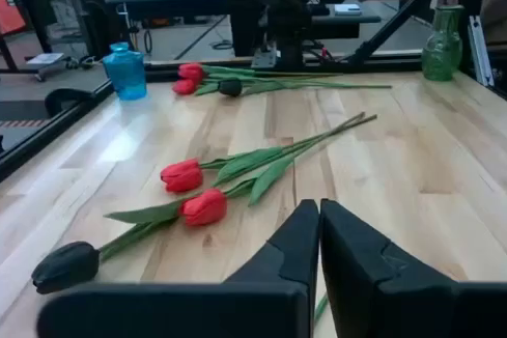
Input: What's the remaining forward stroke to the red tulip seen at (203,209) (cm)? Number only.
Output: 18.4
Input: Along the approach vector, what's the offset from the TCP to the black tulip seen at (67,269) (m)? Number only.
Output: 0.114
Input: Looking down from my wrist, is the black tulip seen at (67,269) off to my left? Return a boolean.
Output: True
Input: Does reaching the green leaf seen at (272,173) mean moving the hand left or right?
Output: left
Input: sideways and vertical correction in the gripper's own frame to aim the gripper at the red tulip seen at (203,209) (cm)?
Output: 9.1 left and 10.2 down
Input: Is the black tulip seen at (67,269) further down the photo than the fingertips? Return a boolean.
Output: True
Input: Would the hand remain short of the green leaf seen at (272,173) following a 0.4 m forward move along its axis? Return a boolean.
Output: False
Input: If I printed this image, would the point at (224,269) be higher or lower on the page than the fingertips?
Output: Lower
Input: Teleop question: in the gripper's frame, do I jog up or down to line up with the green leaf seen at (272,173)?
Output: down
